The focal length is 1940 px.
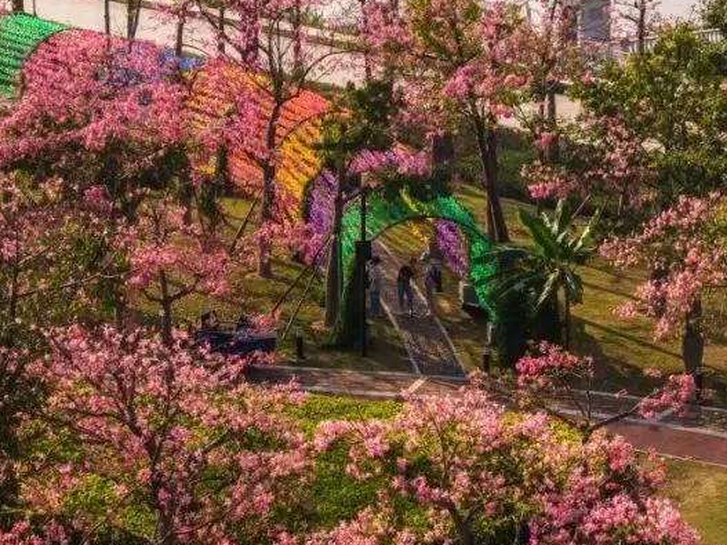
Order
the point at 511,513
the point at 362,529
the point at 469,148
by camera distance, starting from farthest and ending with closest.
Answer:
the point at 469,148
the point at 511,513
the point at 362,529

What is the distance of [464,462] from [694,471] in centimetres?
1094

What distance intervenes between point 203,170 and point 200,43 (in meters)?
9.86

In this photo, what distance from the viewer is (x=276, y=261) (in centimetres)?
5168

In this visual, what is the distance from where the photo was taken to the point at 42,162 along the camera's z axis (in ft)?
144

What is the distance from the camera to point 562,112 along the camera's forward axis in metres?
69.6

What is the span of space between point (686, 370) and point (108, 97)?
15.5 m

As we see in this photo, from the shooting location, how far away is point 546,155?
173 ft

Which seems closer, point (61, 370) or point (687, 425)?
point (61, 370)

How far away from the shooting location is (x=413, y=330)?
47.4m

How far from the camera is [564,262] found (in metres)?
44.0

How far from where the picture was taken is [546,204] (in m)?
57.3

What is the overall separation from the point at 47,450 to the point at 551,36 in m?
24.2

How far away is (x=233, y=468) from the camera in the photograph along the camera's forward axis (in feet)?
96.3

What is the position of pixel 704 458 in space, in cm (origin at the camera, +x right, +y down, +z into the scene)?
(691, 378, 3916)

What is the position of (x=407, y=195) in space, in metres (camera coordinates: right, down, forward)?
(1.08, -1.89, 47.46)

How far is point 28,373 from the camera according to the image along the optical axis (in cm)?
2753

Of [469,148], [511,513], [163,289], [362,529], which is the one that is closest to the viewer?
[362,529]

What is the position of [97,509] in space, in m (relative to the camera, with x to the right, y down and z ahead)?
(-4.78, 4.26, 34.82)

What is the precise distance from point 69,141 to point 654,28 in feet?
75.6

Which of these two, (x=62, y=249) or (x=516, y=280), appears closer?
(x=62, y=249)

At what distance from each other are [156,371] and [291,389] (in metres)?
5.72

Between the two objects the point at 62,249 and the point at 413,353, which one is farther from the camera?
the point at 413,353
